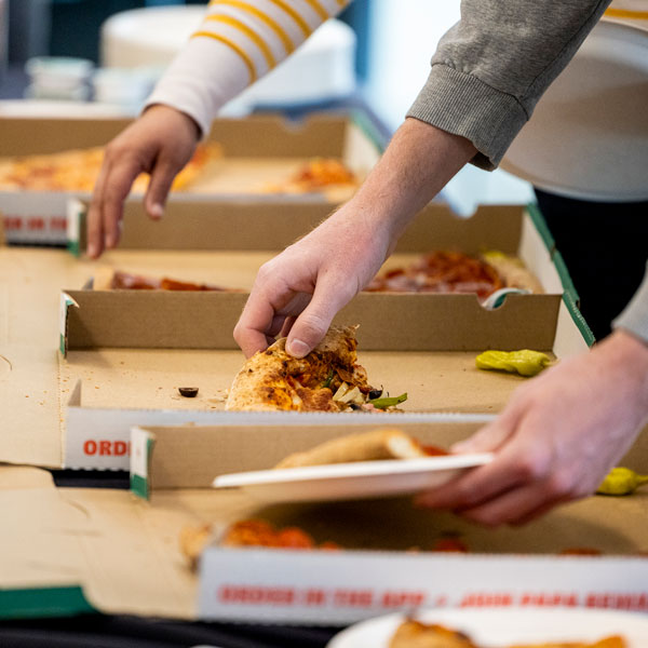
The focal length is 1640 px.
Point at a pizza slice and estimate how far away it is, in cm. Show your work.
Position in the image: (307, 380)
Endpoints: (231, 387), (406, 395)
Size in the image = sqrt((406 - 231)^2 + (395 - 387)^2) = 175 px
Real size ≈ 11.6 cm
Depth = focal length * real size / size in the image = 1640 * 11.6 / 175 = 108.7 cm
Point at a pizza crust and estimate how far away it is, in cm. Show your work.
Position in the image: (358, 449)
Endpoints: (274, 467), (416, 442)
Size in the image = sqrt((416 - 274)^2 + (467 - 442)^2) = 144 px
Real size ≈ 7.6 cm
Depth = focal length * real size / size in the image = 1640 * 7.6 / 144 = 86.6 cm
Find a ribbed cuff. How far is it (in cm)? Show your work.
Position in the image: (470, 112)
Endpoints: (426, 84), (513, 138)
Size in the image = sqrt((513 - 426)^2 + (138 - 84)^2) = 102 px
Real size ≈ 6.6 cm
Depth = focal length * real size / size in the image = 1640 * 6.6 / 102 = 106.1 cm
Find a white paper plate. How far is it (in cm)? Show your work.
Position in the image: (350, 480)
Endpoints: (216, 486), (490, 458)
Size in the image = sqrt((490 - 216)^2 + (486 - 458)^2) = 275 px
Real size ≈ 14.4 cm
Depth = focal length * real size / size in the image = 1640 * 14.4 / 275 = 85.9 cm
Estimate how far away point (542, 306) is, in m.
1.246
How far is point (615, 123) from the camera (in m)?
1.283
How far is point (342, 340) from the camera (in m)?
1.115
